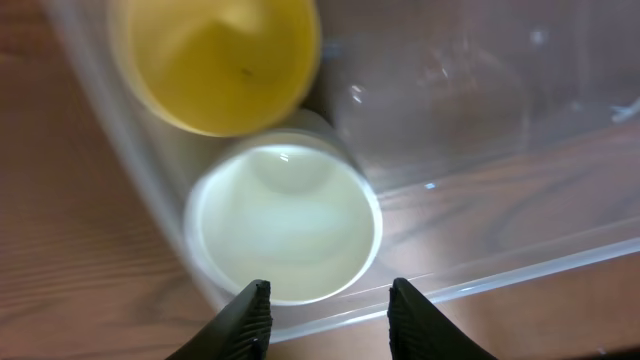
Prompt: Distance the end effector must still advance to draw level with the container near (476, 91)?
Response: approx. 151 millimeters

Prompt: fingers to the yellow cup near (218, 56) how far
Response: approx. 162 millimeters

Prompt: what correction lines the end effector up with the container near (476, 91)? horizontal and vertical
Response: 104 millimeters right and 30 millimeters up

